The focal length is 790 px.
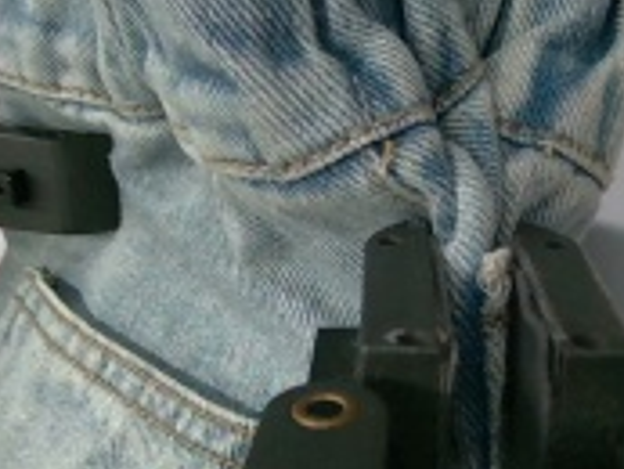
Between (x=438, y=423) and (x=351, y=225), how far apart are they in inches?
2.05

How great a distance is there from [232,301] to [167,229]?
0.02 m

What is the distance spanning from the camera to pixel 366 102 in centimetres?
11.0

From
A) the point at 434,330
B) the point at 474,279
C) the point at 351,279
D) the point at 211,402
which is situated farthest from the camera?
the point at 211,402

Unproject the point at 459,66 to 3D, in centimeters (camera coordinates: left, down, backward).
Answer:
(-2.2, -2.5, -11.6)

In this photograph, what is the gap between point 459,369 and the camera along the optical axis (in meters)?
0.10

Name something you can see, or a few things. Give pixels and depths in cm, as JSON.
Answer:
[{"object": "gathered denim", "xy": [257, 66], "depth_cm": 10.9}]

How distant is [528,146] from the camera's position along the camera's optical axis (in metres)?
0.12

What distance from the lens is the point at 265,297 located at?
15.6cm

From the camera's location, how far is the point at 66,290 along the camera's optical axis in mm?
191

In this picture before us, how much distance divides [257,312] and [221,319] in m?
0.01

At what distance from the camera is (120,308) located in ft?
0.60

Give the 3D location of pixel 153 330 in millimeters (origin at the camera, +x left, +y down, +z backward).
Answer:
(34, 21, -176)

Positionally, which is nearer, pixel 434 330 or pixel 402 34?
pixel 434 330

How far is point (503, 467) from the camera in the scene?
9.3 cm

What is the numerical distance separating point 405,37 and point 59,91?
0.278 feet

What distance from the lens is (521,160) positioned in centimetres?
11.7

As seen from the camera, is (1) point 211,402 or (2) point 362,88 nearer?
(2) point 362,88
